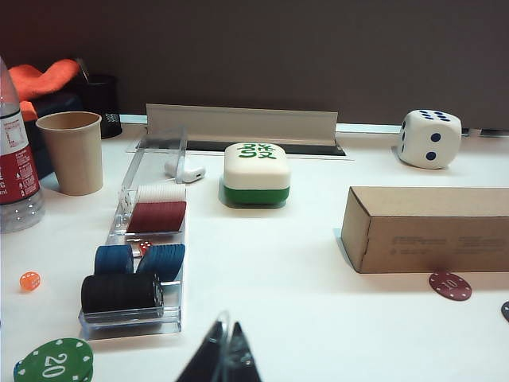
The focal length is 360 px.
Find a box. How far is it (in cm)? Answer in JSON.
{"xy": [398, 228], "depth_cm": 34.6}
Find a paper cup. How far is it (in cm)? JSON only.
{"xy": [71, 133], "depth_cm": 43.3}
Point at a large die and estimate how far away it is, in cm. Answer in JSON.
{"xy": [430, 133], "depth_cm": 58.9}
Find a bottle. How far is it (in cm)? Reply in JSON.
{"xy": [21, 202], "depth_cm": 39.2}
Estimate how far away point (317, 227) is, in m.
0.439
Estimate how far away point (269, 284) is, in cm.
34.6
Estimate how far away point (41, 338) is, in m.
0.280
